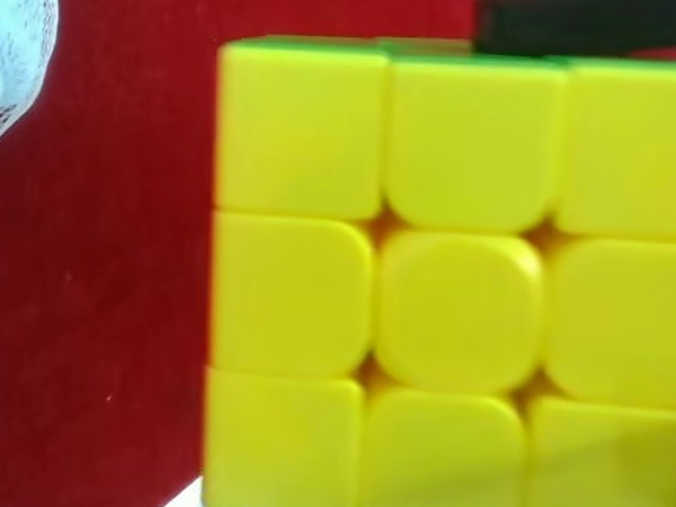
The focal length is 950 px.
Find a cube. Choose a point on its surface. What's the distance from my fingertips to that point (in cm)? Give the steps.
Where the fingertips would meet: at (300, 441), depth: about 12.0 cm
Cube: at (651, 160), depth: about 11.0 cm
Ahead = object depth - fingertip depth = 11.0 - 12.0 = -1.0 cm
Right of the fingertips: about 4.0 cm
Down from the fingertips: about -3.4 cm
Distance = sqrt(ahead^2 + right^2 + down^2) = sqrt((-1.0)^2 + 4.0^2 + (-3.4)^2) = 5.3 cm
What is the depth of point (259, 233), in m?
0.116
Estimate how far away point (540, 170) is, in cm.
11.1
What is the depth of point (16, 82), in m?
0.238
